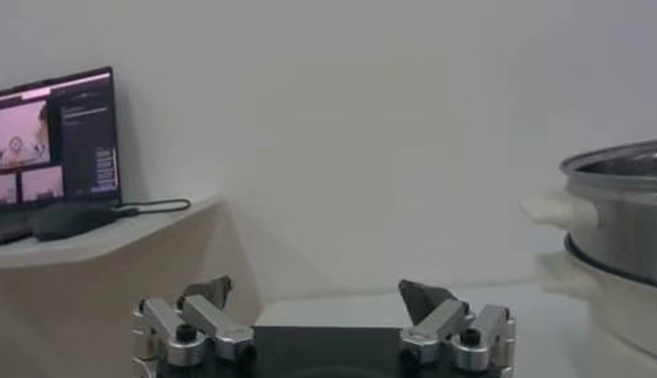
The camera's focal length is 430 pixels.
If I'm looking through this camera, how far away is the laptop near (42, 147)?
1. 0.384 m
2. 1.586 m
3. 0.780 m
3
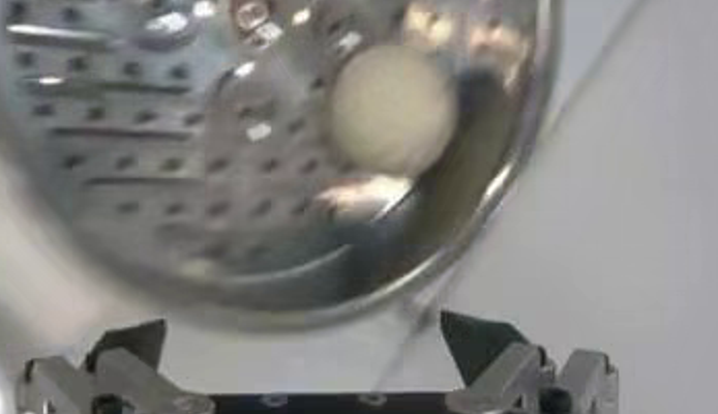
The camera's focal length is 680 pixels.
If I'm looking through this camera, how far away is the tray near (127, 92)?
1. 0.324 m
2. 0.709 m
1
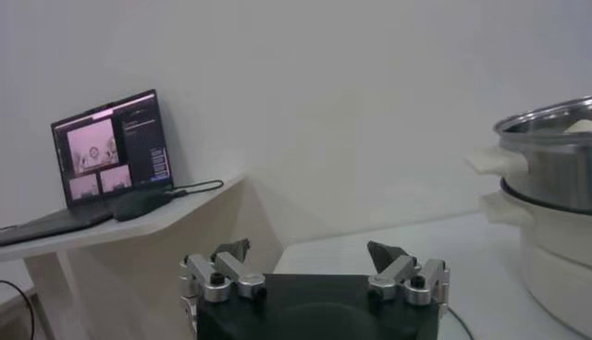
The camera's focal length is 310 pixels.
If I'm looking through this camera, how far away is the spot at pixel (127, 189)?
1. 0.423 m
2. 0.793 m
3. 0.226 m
2
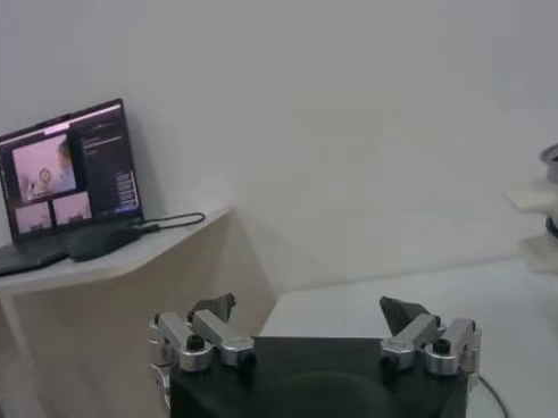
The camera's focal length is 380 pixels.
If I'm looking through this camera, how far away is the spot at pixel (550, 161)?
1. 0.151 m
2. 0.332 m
2
